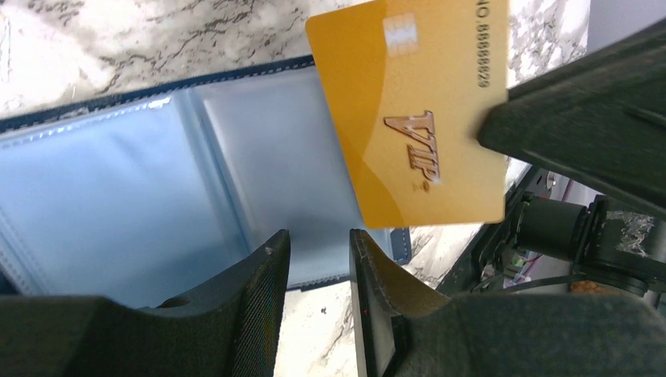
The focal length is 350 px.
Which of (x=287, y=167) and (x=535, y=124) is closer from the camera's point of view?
(x=535, y=124)

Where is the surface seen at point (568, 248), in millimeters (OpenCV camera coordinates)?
(238, 61, 344)

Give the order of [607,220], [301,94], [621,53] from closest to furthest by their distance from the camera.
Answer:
[621,53] → [301,94] → [607,220]

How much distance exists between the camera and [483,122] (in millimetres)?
108

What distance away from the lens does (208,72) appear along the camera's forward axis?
135mm

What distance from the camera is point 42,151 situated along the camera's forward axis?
0.098 m

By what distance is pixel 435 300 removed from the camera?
0.073 metres

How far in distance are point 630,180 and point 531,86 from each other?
0.041 meters

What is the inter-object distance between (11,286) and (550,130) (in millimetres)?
161

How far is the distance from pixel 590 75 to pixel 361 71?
6.3 centimetres

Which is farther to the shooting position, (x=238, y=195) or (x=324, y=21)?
(x=238, y=195)

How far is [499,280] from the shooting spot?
1.274 feet

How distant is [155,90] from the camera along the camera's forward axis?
0.123 meters

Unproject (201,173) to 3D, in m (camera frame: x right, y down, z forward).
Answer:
(-0.049, -0.006, 0.129)

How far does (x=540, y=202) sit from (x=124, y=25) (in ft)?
1.307

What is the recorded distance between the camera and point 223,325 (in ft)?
0.204

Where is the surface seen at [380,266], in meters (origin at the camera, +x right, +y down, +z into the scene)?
(0.014, 0.022, 0.098)

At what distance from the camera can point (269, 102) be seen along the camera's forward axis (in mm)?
134

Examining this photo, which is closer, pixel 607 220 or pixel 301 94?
pixel 301 94

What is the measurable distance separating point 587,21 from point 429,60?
1.650 ft

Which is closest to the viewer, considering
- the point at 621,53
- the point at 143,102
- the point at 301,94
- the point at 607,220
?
the point at 621,53

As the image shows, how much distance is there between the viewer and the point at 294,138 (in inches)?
5.51

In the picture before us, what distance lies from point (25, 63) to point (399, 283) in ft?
0.396
